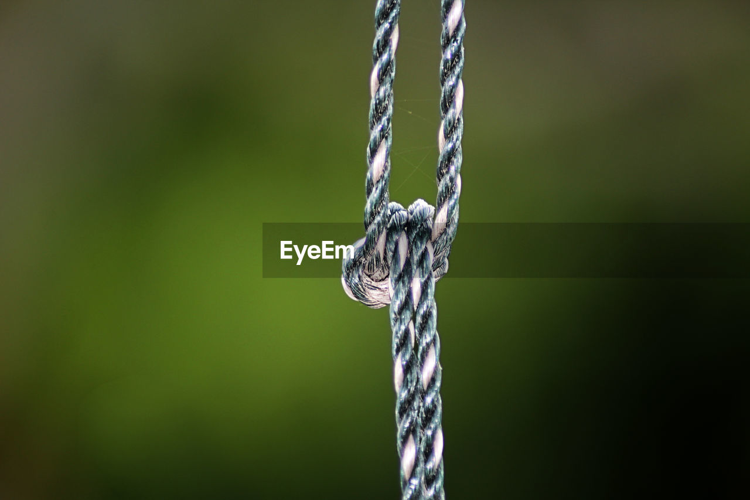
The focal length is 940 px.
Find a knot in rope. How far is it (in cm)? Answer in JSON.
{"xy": [382, 257], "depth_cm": 23.6}
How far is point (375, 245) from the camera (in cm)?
23.4
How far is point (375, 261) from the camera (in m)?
0.237
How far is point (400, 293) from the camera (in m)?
0.233
